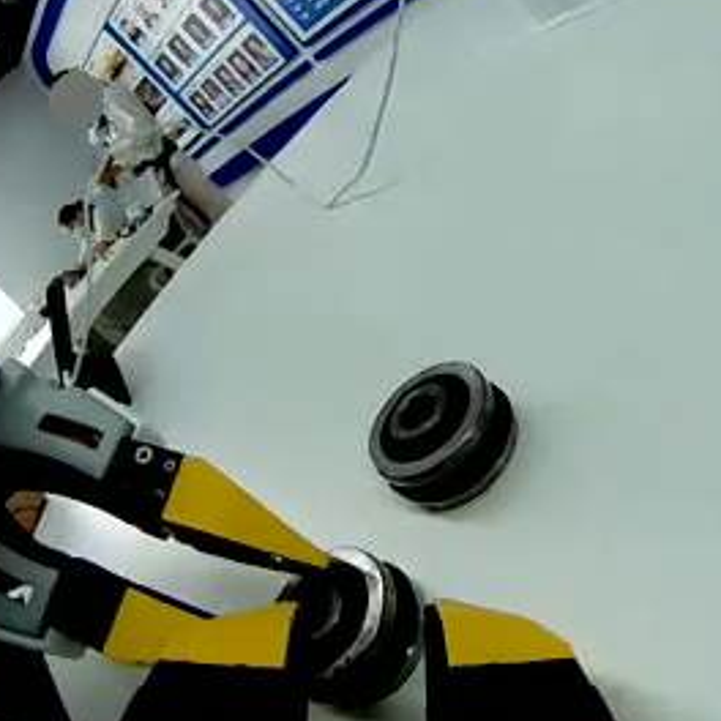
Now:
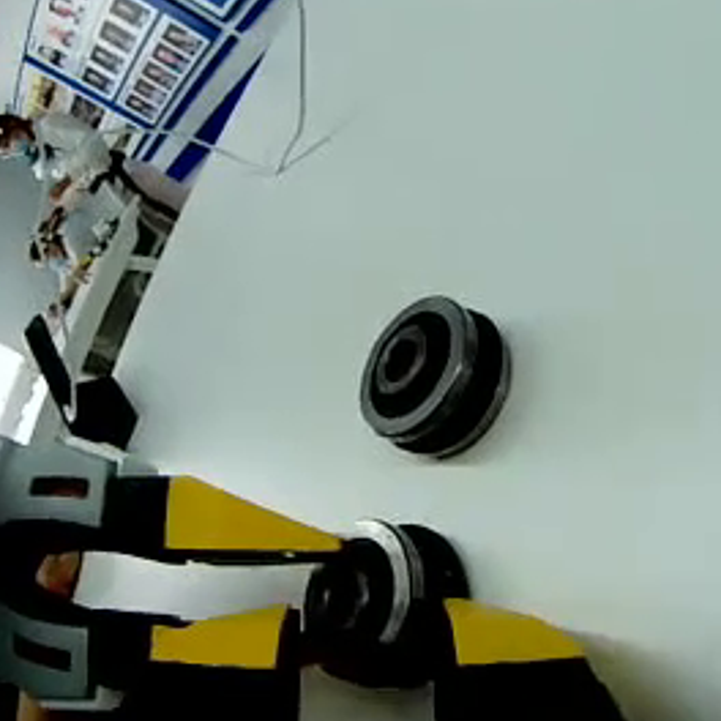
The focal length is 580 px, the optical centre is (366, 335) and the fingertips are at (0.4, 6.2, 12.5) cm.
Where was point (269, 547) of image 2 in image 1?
[260, 546]
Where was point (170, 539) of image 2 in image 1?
[169, 512]
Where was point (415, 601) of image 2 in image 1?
[384, 627]
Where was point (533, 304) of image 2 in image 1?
[547, 388]
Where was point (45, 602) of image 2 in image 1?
[14, 532]
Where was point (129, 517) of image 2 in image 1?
[132, 480]
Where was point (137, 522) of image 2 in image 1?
[139, 487]
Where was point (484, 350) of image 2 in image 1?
[496, 422]
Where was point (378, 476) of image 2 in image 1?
[369, 511]
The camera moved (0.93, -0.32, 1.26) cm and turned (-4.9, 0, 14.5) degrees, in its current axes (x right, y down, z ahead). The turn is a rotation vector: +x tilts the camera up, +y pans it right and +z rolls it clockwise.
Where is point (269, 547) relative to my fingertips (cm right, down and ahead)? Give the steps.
Match in image 1: (260, 546)
Lens distortion: too large to triangulate
Depth ~ 13.2 cm
Right of the camera ~ -2.3 cm
Down from the camera ~ 5.1 cm
Offset = (right, down, depth) - fingertips = (-2.3, 5.1, 13.2) - (0.4, 6.2, 12.5) = (-2.7, -1.1, 0.7) cm
Between the fingers? maybe
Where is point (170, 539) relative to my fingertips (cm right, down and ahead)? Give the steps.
Match in image 1: (169, 512)
Lens distortion: too large to triangulate
Depth ~ 13.4 cm
Right of the camera ~ -4.9 cm
Down from the camera ~ 5.1 cm
Offset = (right, down, depth) - fingertips = (-4.9, 5.1, 13.4) - (0.4, 6.2, 12.5) = (-5.3, -1.1, 0.9) cm
Between the fingers? no
